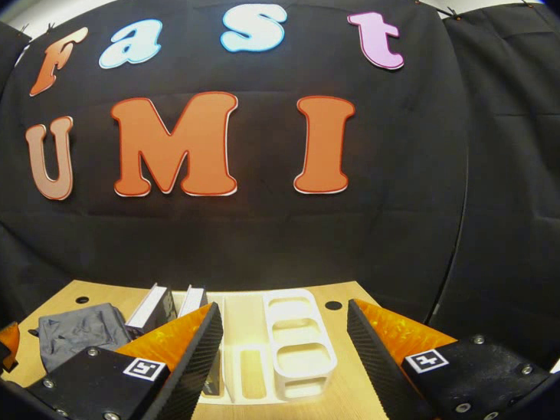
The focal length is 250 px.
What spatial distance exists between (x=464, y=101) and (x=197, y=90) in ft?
2.874

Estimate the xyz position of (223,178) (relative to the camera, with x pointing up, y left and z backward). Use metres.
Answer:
(0.097, 0.152, -0.642)

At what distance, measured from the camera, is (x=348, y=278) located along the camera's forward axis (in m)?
0.839

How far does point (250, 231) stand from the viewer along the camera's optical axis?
28.37 inches

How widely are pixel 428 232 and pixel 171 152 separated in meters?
0.887

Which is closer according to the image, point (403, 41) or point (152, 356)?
point (152, 356)

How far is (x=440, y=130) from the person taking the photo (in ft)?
2.124

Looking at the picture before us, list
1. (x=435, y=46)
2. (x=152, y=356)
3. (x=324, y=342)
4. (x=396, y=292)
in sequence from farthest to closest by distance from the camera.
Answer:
(x=396, y=292) > (x=435, y=46) > (x=324, y=342) > (x=152, y=356)

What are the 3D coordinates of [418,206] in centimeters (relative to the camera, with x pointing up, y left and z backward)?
(1.1, -47.6, -74.6)

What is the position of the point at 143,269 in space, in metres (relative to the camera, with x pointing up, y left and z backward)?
(-0.244, 0.484, -0.755)

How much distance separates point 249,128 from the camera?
1.973 feet

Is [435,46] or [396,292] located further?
[396,292]

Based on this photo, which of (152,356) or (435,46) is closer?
(152,356)

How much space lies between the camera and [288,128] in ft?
2.015

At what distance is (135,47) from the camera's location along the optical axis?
0.487 meters

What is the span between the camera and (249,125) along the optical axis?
1.962 feet

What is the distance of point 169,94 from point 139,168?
0.246m

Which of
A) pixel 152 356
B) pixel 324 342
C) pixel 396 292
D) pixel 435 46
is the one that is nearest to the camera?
pixel 152 356

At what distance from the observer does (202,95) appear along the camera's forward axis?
0.546m

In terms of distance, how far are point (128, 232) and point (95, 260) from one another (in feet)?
0.764

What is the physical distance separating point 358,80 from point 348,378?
2.770 ft

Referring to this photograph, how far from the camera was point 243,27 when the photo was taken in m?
0.501

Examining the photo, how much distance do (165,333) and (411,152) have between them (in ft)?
2.618
